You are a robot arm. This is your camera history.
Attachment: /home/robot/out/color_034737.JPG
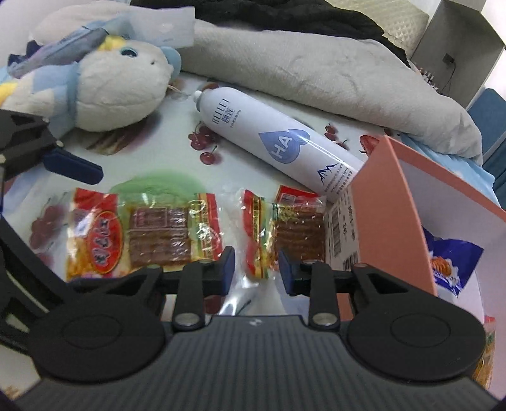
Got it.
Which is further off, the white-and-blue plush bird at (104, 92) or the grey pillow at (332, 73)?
The grey pillow.
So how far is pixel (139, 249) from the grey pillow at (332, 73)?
390 millimetres.
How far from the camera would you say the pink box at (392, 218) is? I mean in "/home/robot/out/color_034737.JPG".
130 millimetres.
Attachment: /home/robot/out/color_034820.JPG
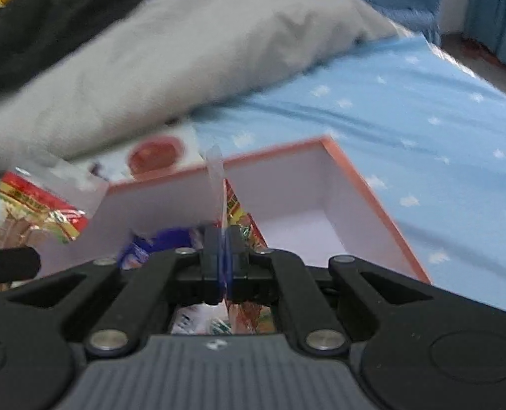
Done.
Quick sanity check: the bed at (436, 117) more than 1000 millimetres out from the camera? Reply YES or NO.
NO.
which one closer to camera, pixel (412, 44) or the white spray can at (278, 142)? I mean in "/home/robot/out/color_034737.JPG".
The white spray can at (278, 142).
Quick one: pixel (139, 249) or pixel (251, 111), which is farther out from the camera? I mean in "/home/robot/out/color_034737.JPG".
Pixel (251, 111).
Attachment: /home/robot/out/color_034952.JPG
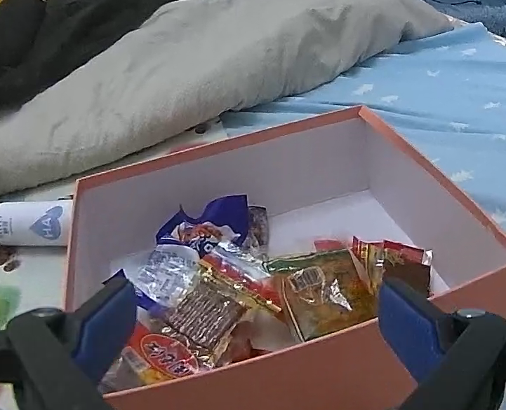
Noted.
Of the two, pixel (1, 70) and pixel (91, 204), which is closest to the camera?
Pixel (91, 204).
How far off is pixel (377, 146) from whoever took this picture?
560 millimetres.
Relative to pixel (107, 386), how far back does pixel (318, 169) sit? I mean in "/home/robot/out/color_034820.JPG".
378 millimetres.
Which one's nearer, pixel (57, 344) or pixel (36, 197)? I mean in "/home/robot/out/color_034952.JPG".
Pixel (57, 344).
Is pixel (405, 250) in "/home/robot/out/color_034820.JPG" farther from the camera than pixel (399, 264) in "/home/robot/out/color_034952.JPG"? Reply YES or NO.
NO.
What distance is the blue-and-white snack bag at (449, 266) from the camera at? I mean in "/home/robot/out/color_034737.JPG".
171 millimetres.
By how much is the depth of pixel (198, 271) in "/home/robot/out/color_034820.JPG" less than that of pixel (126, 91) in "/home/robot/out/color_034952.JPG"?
714 millimetres.
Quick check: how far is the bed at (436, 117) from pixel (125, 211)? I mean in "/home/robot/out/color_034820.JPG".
536 millimetres.
